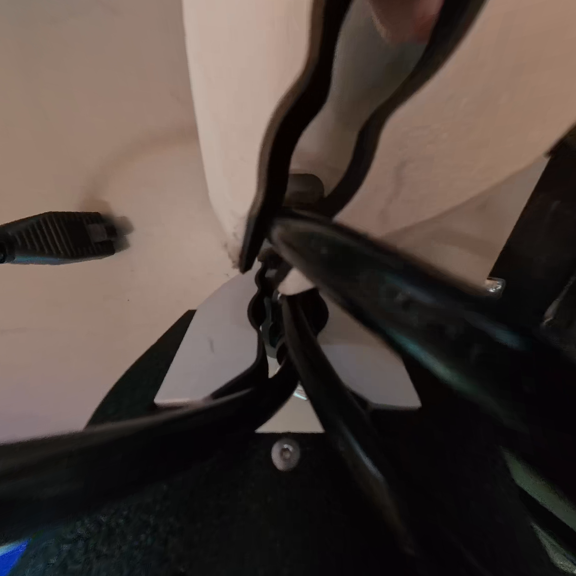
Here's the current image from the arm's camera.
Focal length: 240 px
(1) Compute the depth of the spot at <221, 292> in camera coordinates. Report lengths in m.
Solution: 0.10
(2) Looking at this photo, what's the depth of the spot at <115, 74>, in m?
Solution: 0.13
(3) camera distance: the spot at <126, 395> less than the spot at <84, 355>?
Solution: yes
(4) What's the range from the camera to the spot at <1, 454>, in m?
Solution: 0.03
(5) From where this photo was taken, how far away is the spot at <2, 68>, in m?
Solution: 0.13
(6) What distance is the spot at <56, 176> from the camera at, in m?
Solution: 0.15
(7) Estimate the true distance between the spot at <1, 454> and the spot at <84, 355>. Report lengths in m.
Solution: 0.21
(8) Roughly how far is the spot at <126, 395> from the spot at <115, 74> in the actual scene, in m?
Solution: 0.17
